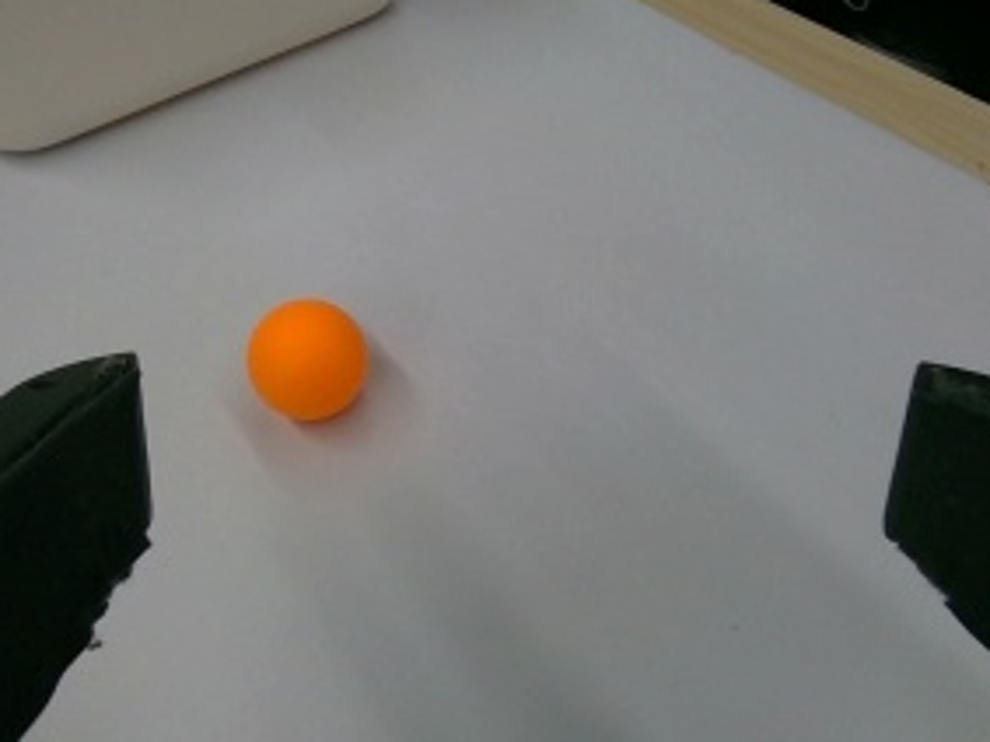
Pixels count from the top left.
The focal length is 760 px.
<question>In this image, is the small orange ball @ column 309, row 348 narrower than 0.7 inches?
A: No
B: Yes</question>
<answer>A</answer>
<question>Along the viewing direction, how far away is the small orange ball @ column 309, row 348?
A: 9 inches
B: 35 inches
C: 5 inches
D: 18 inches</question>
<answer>A</answer>
